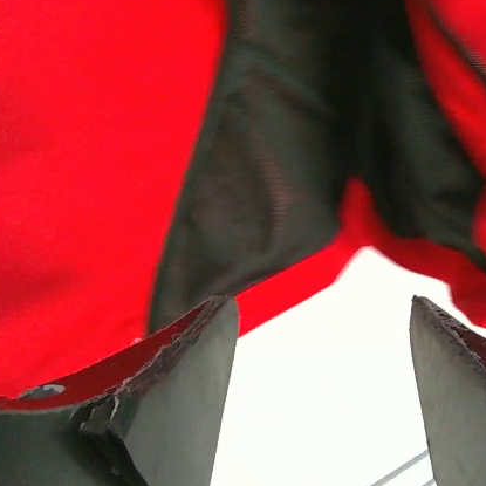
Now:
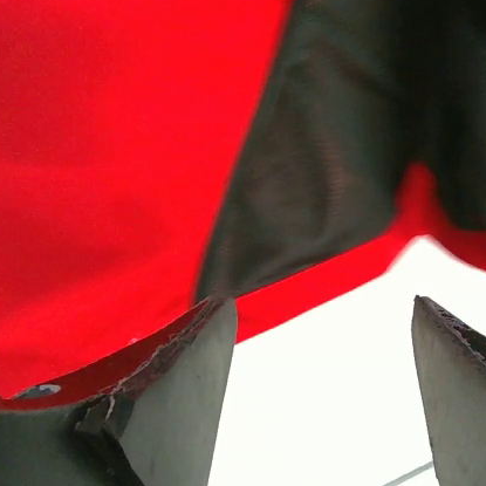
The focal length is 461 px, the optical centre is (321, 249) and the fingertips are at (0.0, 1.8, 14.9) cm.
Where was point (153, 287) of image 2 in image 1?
[108, 308]
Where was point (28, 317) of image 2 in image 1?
out of view
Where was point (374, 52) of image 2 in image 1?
[307, 78]
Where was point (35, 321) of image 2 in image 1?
out of view
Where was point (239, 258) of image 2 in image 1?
[191, 277]
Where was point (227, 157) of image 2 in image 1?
[173, 180]
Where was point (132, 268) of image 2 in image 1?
[86, 290]
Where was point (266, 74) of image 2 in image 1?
[206, 101]
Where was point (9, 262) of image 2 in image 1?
out of view
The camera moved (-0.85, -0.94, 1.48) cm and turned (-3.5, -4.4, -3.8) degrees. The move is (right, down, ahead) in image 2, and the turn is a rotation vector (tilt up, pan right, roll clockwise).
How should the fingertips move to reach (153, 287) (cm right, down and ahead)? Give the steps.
Same point in image 1: (108, 308)
Lens distortion: small
With the camera's turn undone = (108, 308) rotated by (3.5, 4.4, 3.8) degrees = (148, 266)
Disparity in y = 266 - 287 = -21 px
Pixels from centre = 266 - 249 = 17 px
Depth = (focal length * move down - pixels from centre * move ahead) / disparity = (461 * (-0.94) - 17 * 1.48) / (-21) = (-433.34 - 25.16) / (-21) = -458.5 / (-21) = 21.8 cm
Right of the camera = (x - centre x) * depth / focal length = (153 - 321) * 21.8 / 461 = -7.9 cm
Down from the camera = (y - centre y) * depth / focal length = (287 - 249) * 21.8 / 461 = 1.8 cm
From the fingertips = (right, down, depth) - fingertips = (-7.9, 1.8, 21.8) - (0.0, 1.8, 14.9) = (-7.9, 0.0, 6.9) cm
Between the fingers? no
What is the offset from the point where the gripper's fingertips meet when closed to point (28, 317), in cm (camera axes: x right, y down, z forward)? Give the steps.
Same point in image 1: out of view, so can't triangulate
Depth: about 19.1 cm
Right of the camera: about -12.3 cm
Down from the camera: about 2.9 cm
From the fingertips = (right, down, depth) - fingertips = (-12.3, 2.9, 19.1) - (0.0, 1.8, 14.9) = (-12.3, 1.1, 4.2) cm
Between the fingers? no
